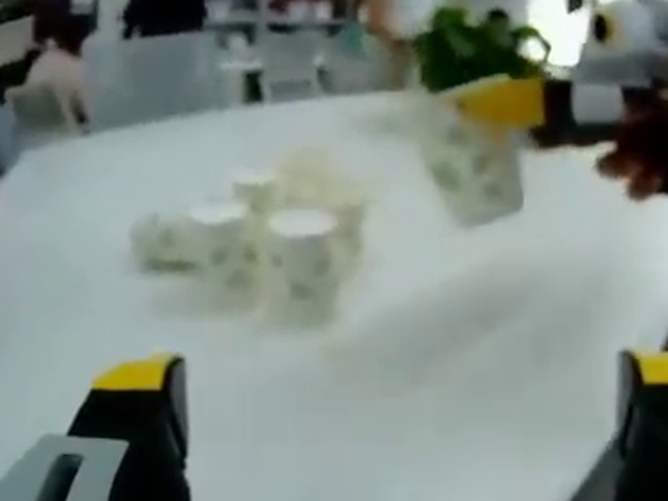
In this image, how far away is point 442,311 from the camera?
1.043 ft

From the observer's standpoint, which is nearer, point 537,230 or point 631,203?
point 537,230

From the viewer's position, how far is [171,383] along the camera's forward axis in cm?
9.8

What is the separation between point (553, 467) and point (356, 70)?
3.321 meters

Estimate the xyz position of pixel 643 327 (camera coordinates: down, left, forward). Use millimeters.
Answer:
(84, -278, 263)

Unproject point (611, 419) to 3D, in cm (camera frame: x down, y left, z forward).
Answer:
(12.7, -18.3, 19.5)

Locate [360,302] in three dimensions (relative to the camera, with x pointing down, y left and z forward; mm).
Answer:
(46, -22, 333)

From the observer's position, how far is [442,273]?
366 millimetres

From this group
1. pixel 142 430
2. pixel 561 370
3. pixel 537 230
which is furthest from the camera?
pixel 537 230

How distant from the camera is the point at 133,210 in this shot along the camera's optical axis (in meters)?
0.493

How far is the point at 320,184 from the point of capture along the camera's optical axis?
0.363 meters

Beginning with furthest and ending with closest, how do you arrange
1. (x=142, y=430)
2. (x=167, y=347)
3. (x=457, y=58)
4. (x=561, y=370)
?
(x=457, y=58) → (x=167, y=347) → (x=561, y=370) → (x=142, y=430)

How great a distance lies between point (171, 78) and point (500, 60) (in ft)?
3.064

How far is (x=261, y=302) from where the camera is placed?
1.096 feet

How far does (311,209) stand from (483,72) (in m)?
0.610

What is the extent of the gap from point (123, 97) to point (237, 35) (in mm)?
4430

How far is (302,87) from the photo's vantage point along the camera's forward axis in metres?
2.949

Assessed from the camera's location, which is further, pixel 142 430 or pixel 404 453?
pixel 404 453

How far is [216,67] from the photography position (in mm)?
1079

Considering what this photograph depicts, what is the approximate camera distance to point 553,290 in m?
0.330

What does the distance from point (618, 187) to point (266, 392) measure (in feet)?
2.234

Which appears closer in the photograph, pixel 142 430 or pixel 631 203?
pixel 142 430

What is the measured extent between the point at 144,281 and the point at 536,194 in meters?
0.545
